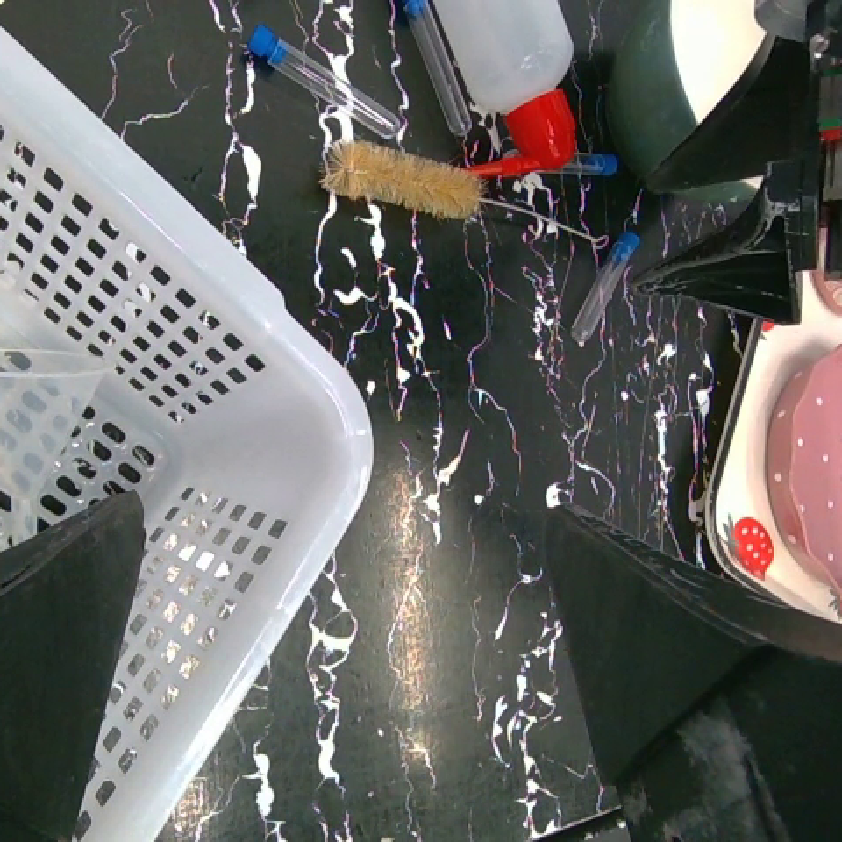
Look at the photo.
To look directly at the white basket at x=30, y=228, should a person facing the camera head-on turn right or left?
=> Right.
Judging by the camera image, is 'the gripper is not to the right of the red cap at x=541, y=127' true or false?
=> True.
